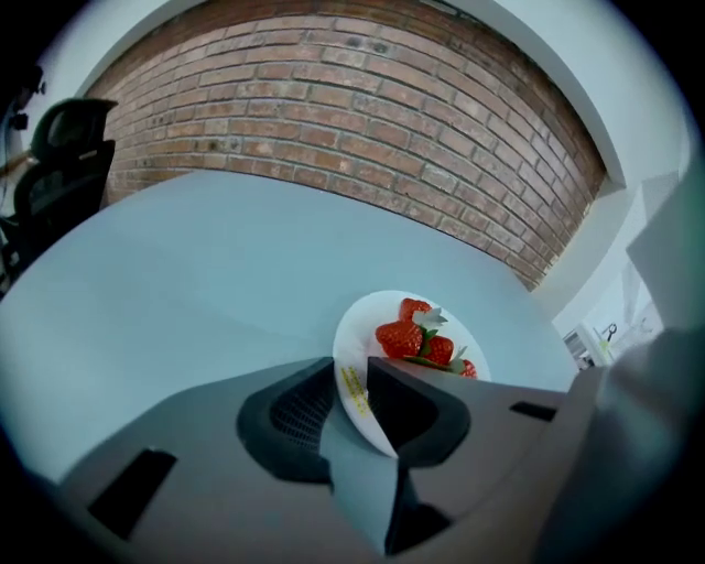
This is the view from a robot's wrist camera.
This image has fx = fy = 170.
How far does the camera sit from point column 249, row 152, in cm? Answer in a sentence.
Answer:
Judging by eye, point column 249, row 152 is 38.5 cm from the camera.
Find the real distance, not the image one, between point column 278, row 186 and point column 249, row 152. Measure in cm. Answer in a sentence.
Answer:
The vector from point column 278, row 186 to point column 249, row 152 has a length of 18.5 cm.
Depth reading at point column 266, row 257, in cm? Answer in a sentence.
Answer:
The distance from the camera to point column 266, row 257 is 18.2 cm.
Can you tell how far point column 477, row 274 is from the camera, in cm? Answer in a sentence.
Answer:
Measured from the camera, point column 477, row 274 is 33.3 cm away.
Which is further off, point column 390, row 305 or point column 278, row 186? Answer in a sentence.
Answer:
Of point column 390, row 305 and point column 278, row 186, the one with the larger depth is point column 278, row 186.
